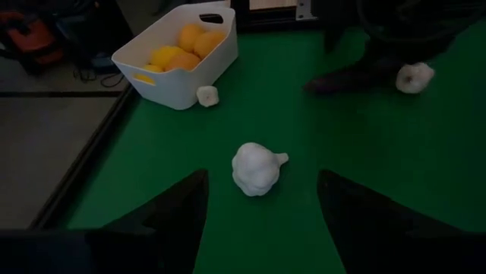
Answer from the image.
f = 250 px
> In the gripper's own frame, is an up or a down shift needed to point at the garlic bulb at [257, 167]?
down
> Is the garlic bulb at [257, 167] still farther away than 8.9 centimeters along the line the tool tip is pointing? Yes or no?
yes
